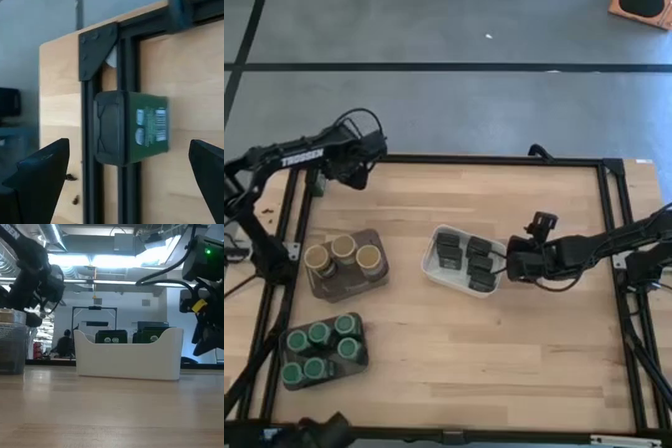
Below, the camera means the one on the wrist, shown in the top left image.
Tell me how far the end effector's fingertips are from the green label at x=130, y=127. A rough figure will do.
5 cm
how far to the black frame rail at x=127, y=39 from gripper tips in each direction
A rough figure will do.
right: 1 cm, up: 5 cm, forward: 15 cm
